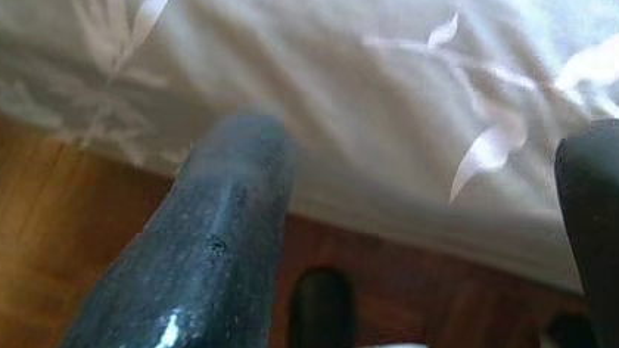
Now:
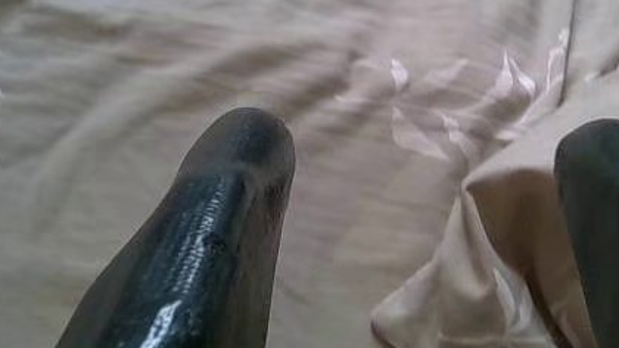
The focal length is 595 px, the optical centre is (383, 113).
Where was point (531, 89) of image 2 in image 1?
out of view
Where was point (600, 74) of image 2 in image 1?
out of view
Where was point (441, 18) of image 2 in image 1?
out of view
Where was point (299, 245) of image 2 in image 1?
out of view
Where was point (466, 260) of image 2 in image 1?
out of view
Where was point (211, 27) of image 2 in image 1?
out of view
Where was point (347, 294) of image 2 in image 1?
out of view
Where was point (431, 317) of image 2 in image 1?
out of view
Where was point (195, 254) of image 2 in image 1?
on the gripper
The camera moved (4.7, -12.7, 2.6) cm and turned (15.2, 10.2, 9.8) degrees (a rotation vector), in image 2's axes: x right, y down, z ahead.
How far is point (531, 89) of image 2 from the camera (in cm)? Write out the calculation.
Same point in image 1: out of view, so can't triangulate
Depth by eye ≈ 39.1 cm
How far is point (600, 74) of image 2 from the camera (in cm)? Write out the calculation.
Same point in image 1: out of view, so can't triangulate
Depth by eye ≈ 41.4 cm
